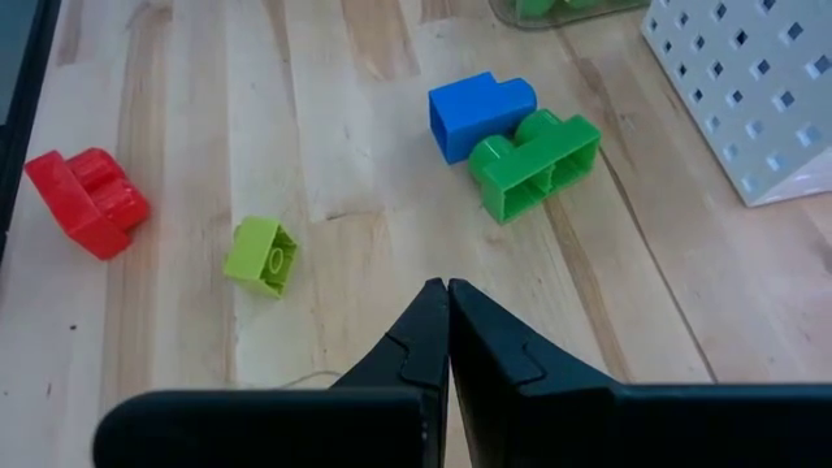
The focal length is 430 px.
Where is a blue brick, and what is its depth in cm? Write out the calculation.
Position in the image: (481, 105)
Edges: (470, 78), (491, 134)
Apparent size = √((491 − 470)² + (134 − 78)²) = 60 px
Real size ≈ 3.5 cm
Depth = focal length × real size ÷ apparent size = 430 × 3.5 ÷ 60 = 25.1 cm
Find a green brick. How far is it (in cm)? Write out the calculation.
Position in the image: (524, 168)
Edges: (482, 189), (591, 123)
Apparent size = √((591 − 482)² + (189 − 123)²) = 127 px
Real size ≈ 6.6 cm
Depth = focal length × real size ÷ apparent size = 430 × 6.6 ÷ 127 = 22.3 cm
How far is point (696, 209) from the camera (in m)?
0.23
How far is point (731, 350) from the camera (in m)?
0.20
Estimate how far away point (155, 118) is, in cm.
28.9
